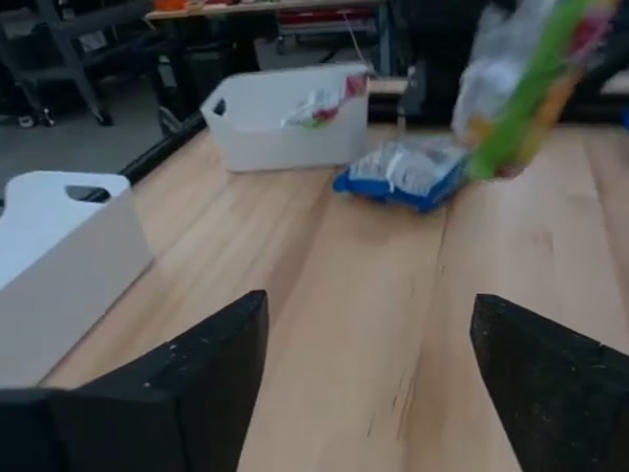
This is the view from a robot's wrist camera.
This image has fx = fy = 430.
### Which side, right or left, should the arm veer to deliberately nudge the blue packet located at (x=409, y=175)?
right

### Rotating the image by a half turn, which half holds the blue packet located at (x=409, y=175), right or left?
left

